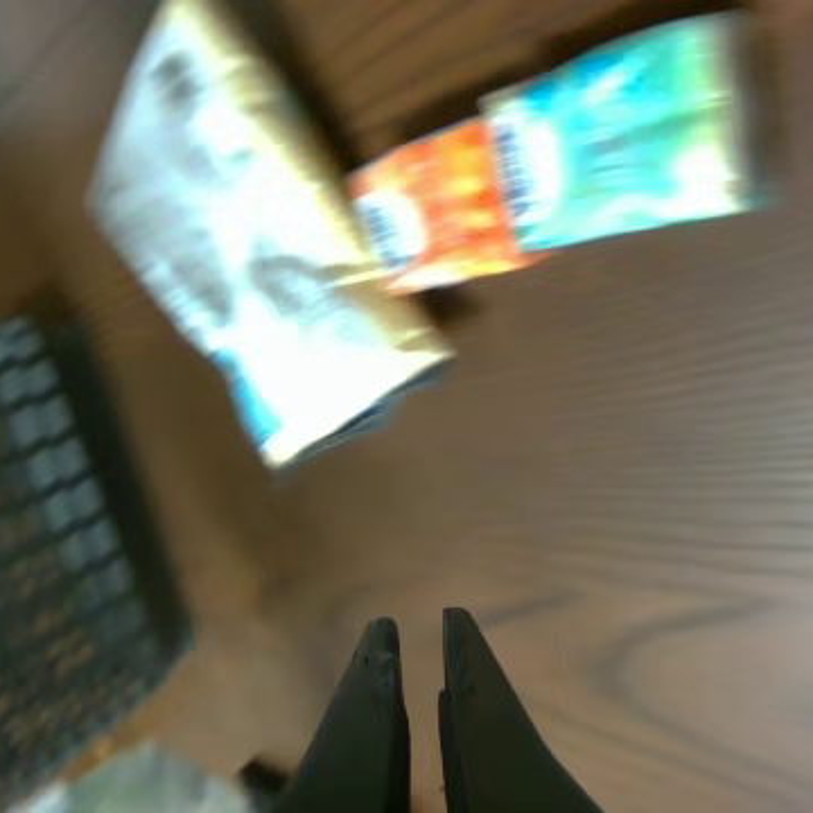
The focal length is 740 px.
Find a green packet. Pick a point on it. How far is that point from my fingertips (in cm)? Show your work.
Where the fingertips would meet: pixel (398, 672), depth: about 9.5 cm
Green packet: pixel (619, 127), depth: about 20.6 cm
Forward = object depth - fingertip depth = 20.6 - 9.5 = 11.1 cm
Right of the fingertips: about 6.2 cm
Down from the fingertips: about -11.3 cm
Distance = sqrt(forward^2 + right^2 + down^2) = sqrt(11.1^2 + 6.2^2 + (-11.3)^2) = 17.0 cm
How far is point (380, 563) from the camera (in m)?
0.42
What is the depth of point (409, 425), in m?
0.36
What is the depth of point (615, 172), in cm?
21.2
